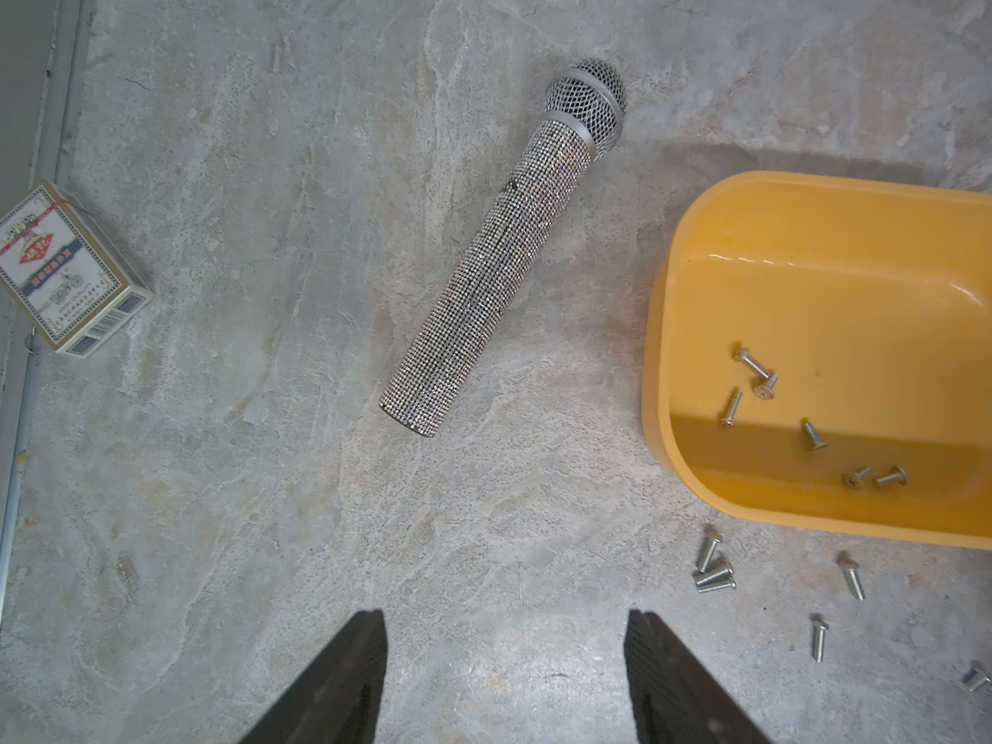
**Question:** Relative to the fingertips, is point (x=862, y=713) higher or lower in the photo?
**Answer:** In the photo, point (x=862, y=713) appears lower than the fingertips.

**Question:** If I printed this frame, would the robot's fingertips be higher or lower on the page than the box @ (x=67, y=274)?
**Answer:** The robot's fingertips are lower in the frame.

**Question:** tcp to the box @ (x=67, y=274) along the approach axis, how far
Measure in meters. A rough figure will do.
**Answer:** Roughly 0.19 m.

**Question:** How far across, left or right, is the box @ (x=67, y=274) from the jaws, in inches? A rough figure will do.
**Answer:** I'd say 11 in left.

